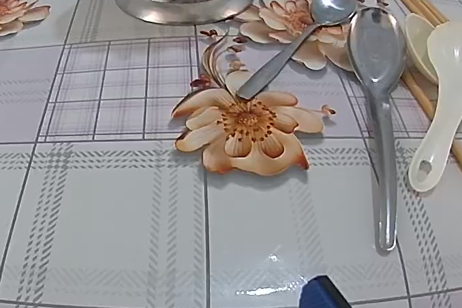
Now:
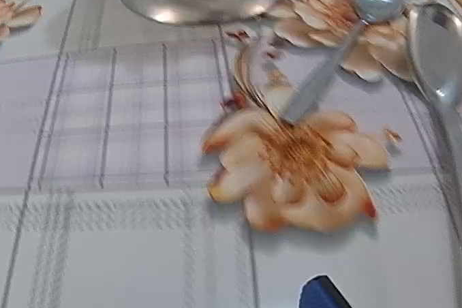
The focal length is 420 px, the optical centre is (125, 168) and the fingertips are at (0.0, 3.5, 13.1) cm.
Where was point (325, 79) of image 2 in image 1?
[278, 68]
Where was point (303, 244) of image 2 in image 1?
[246, 183]
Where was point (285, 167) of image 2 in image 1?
[237, 130]
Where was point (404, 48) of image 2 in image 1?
[347, 44]
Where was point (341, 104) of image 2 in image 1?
[288, 87]
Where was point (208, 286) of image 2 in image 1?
[170, 209]
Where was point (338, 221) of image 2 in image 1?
[275, 168]
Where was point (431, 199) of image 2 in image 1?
[358, 158]
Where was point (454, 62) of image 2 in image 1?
[389, 55]
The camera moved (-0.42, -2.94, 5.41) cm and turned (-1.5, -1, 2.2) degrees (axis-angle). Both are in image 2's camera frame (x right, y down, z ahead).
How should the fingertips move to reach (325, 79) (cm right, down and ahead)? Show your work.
Same point in image 1: (278, 68)
Lens distortion: too large to triangulate
Depth: about 20.0 cm
Right of the camera: about 10.5 cm
Down from the camera: about -4.7 cm
Offset = (right, down, depth) - fingertips = (10.5, -4.7, 20.0) - (0.0, 3.5, 13.1) = (10.5, -8.2, 6.9) cm
Between the fingers? no
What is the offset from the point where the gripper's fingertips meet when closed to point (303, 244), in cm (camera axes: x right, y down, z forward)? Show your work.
Same point in image 1: (246, 183)
Lens distortion: noticeable, but triangulation still works here
With the camera's turn undone = (246, 183) rotated by (1.5, 1, -2.2) degrees = (254, 167)
Disparity in y = 167 - 244 = -77 px
Pixels from centre = 167 - 168 = -1 px
Depth = (focal length * move down - pixels from centre * move ahead) / disparity = (420 * (-2.94) - (-1) * 5.41) / (-77) = (-1234.8 - (-5.41)) / (-77) = -1229.39 / (-77) = 16.0 cm
Right of the camera: about 7.3 cm
Down from the camera: about 3.1 cm
Offset = (right, down, depth) - fingertips = (7.3, 3.1, 16.0) - (0.0, 3.5, 13.1) = (7.3, -0.4, 2.9) cm
Between the fingers? no
